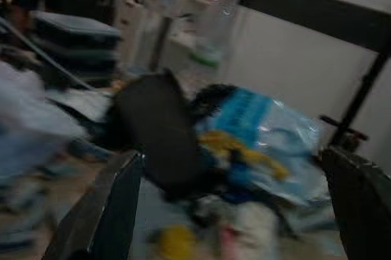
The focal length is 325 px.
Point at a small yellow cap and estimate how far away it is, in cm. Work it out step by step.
Position in the image: (160, 243)
Opposite edges: (158, 239), (193, 247)
Span in pixels = √((193 - 158)² + (247 - 239)²) = 36 px
Actual span ≈ 3.4 cm
Distance = focal length · actual span / span in pixels = 325 · 3.4 / 36 = 30.7 cm
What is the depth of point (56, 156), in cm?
36.9
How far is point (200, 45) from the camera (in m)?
0.748
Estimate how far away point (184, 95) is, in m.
0.435
